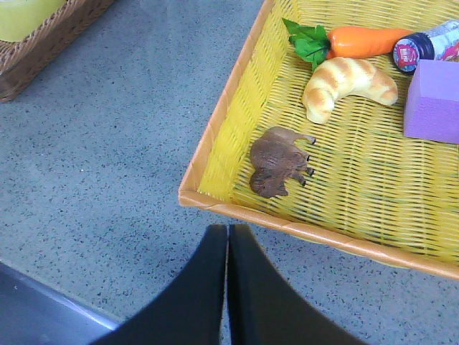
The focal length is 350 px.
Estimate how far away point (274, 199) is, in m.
0.335
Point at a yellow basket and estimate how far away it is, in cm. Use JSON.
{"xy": [380, 199], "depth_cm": 34.5}
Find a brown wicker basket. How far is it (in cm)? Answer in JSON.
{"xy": [24, 57], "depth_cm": 39.0}
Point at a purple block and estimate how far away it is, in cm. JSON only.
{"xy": [432, 100], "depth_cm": 34.8}
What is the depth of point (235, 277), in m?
0.083
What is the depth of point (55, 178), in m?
0.360
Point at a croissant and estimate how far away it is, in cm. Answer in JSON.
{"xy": [340, 77], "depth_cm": 39.4}
